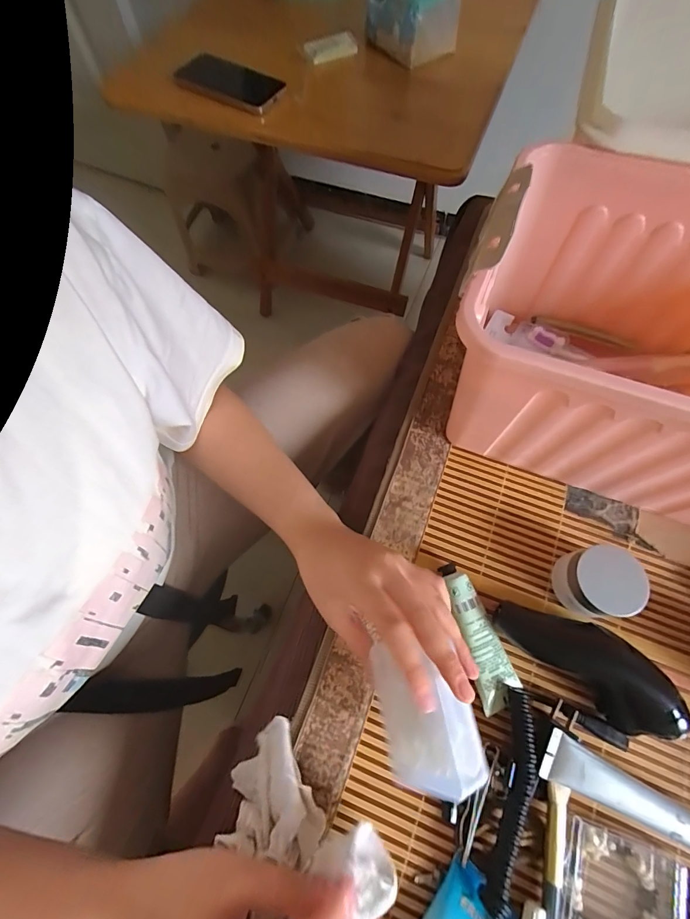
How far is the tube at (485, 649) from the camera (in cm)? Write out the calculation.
Edges: (452, 564), (500, 712)
Actual size across the view ≈ 12.5 cm
Size in the image = √((500 - 452)² + (712 - 564)²) = 156 px
Focal length ≈ 390 px
Depth = focal length × actual size / size in the image = 390 × 12.5 / 156 = 31.2 cm
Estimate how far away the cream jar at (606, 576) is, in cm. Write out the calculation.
Edges: (550, 581), (649, 581)
Actual size across the view ≈ 8.0 cm
Size in the image = 649 - 550 = 99 px
Depth = focal length × actual size / size in the image = 390 × 8.0 / 99 = 31.5 cm
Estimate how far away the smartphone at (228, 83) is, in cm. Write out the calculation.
Edges: (180, 66), (274, 101)
Actual size across the view ≈ 14.4 cm
Size in the image = √((274 - 180)² + (101 - 66)²) = 100 px
Depth = focal length × actual size / size in the image = 390 × 14.4 / 100 = 56.2 cm
